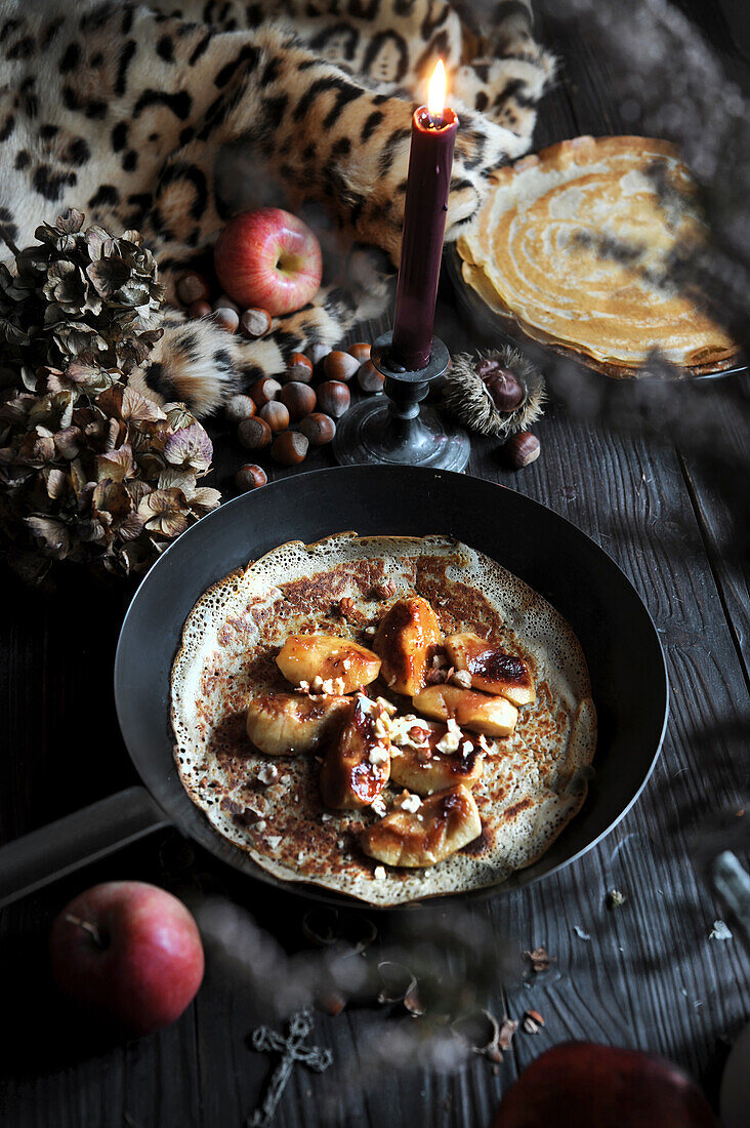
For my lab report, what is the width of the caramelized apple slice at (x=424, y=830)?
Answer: about 3.4 centimetres
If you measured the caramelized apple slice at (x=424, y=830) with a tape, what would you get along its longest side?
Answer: about 5.8 centimetres
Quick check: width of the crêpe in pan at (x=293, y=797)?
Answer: about 22.3 centimetres
